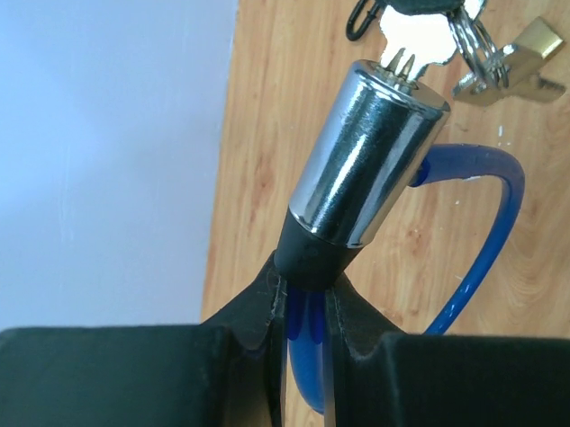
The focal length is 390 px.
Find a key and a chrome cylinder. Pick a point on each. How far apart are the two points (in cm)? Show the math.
Key: at (421, 45), depth ≈ 8.1 cm
Chrome cylinder: at (384, 123), depth ≈ 8.2 cm
Difference across the image ≈ 1.8 cm
Depth difference = 8.2 − 8.1 = 0.1 cm
Distance = √(difference across the image² + depth difference²) = √(1.8² + 0.1²) = 1.8 cm
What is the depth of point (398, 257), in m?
0.40
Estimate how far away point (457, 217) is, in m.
0.35
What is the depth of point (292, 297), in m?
0.11
